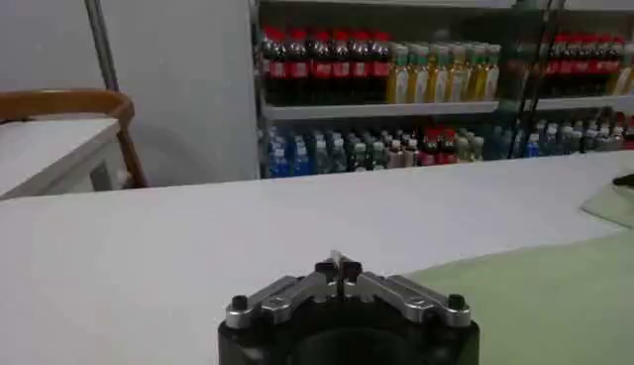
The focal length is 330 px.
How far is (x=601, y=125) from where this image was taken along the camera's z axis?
1500mm

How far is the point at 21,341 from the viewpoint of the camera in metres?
0.196

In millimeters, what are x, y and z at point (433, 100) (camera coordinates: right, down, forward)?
(426, -318, 1205)

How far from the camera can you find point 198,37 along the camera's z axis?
1462mm

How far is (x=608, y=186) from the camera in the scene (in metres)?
0.398

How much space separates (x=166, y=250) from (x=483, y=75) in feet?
4.237

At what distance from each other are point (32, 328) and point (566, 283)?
370 mm

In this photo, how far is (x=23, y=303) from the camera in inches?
8.81

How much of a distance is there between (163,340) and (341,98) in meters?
1.044

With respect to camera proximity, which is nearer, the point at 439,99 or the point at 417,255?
the point at 417,255

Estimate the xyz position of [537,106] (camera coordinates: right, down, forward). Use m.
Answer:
(0.871, -0.318, 1.288)

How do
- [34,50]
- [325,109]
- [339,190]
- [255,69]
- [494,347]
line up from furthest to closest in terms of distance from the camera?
[34,50]
[325,109]
[255,69]
[339,190]
[494,347]

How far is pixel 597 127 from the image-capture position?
1481mm

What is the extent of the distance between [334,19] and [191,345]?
1.390 meters

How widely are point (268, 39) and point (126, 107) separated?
20.58 inches

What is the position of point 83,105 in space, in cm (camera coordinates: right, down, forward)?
(-87.8, -30.4, 121.5)

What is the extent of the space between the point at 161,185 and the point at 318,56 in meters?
1.133

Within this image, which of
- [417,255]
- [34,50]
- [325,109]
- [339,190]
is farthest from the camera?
[34,50]

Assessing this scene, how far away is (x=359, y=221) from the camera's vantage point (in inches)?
12.73

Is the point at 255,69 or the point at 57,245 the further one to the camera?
the point at 255,69

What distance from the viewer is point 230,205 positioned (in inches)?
13.81

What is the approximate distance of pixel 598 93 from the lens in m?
1.356

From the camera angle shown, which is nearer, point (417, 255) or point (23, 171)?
point (417, 255)
